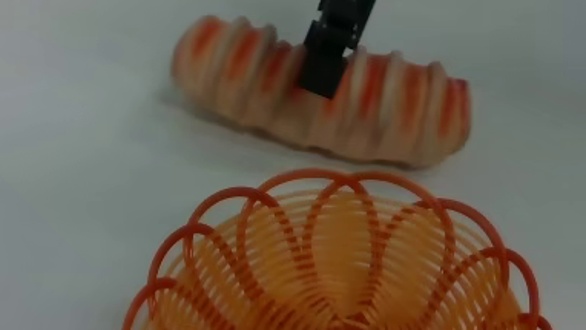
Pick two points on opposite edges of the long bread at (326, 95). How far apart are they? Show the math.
True size ≈ 13.4 cm
Endpoints: (172, 61), (468, 128)
Size in the image = √((468 − 172)² + (128 − 61)²) = 303 px
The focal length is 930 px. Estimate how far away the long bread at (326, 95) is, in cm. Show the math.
Depth = focal length × true size / size in the image = 930 × 13.4 / 303 = 41.1 cm
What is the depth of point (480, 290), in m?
0.322
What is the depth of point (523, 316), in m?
0.303
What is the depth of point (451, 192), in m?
0.415
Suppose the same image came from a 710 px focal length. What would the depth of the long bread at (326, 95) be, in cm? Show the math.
Depth = focal length × true size / size in the image = 710 × 13.4 / 303 = 31.4 cm
